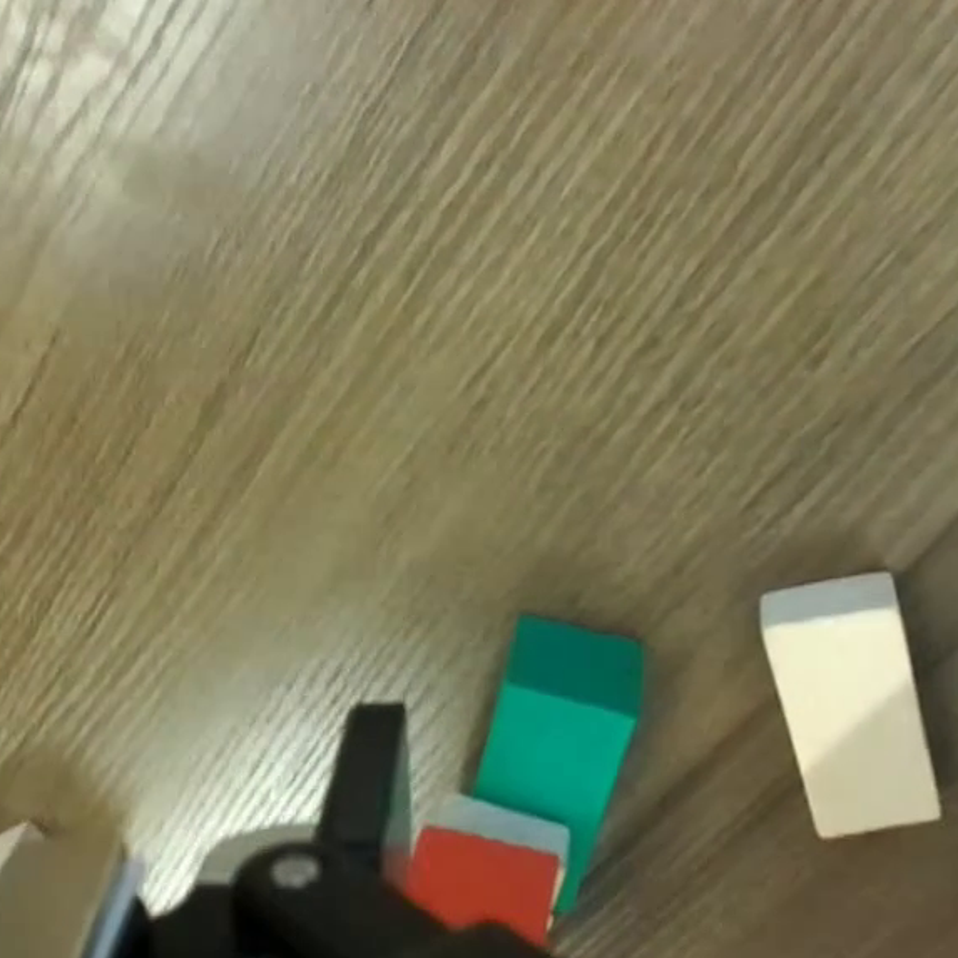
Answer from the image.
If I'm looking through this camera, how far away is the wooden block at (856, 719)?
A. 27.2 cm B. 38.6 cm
A.

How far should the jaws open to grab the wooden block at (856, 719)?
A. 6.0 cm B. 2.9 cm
B.

